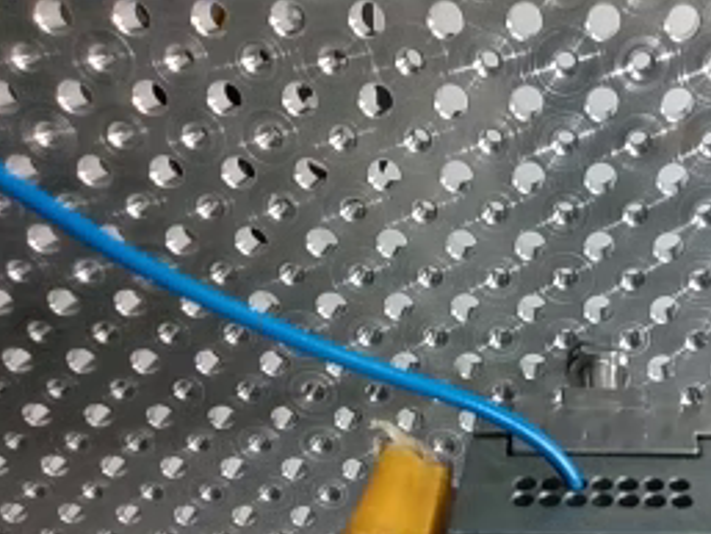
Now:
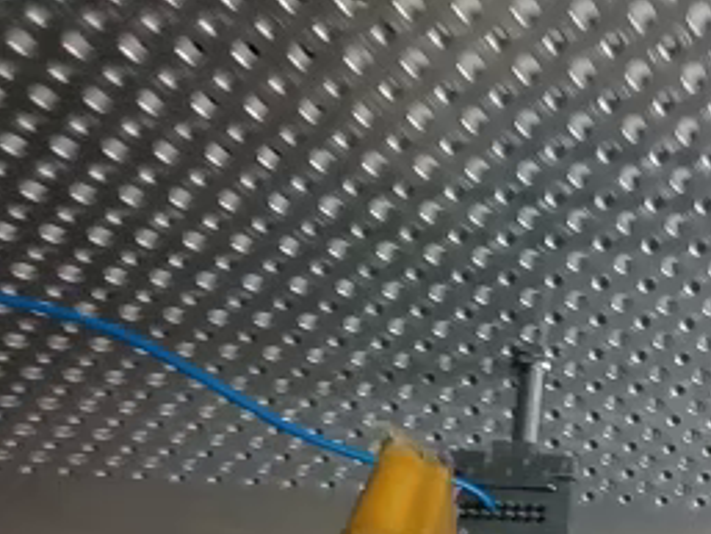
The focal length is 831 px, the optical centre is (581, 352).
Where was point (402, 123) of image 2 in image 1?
out of view
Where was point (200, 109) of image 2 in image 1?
out of view
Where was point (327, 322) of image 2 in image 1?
[290, 303]
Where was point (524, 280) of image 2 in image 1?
[589, 215]
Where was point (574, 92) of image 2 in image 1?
out of view
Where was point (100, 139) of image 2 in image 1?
out of view
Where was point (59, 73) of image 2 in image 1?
out of view
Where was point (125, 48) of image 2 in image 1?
out of view
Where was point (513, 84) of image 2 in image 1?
out of view
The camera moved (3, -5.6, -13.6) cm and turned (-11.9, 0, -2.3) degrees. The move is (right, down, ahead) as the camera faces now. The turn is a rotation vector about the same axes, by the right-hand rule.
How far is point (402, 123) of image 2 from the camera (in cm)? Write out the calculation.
Match in image 1: out of view, so can't triangulate
Depth ≈ 31.4 cm
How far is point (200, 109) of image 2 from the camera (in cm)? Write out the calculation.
Match in image 1: out of view, so can't triangulate
Depth ≈ 31.5 cm
